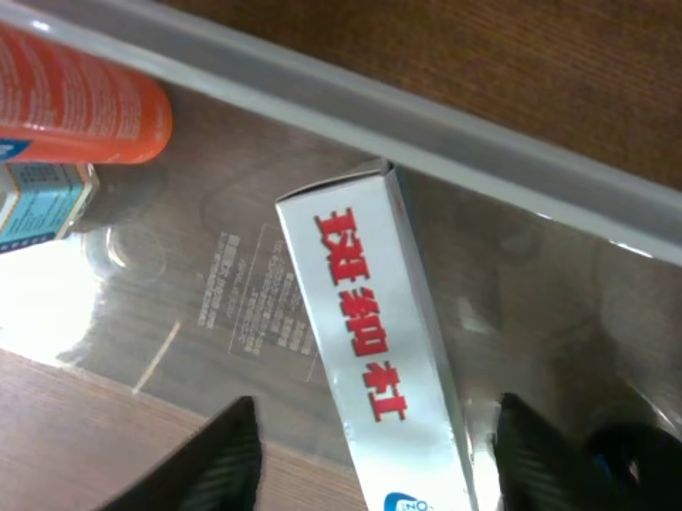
Which border of the frame, right or left, lies furthest from the blue-yellow label seen at 50,185? Answer: Right.
If the camera had to face the container seen at 29,101 squarely, which way would it rotate, left or right? Answer: Left.
Panning which way, left or right, would be sensible if you want the blue-yellow label seen at 50,185 centred in the shot? Answer: Left.
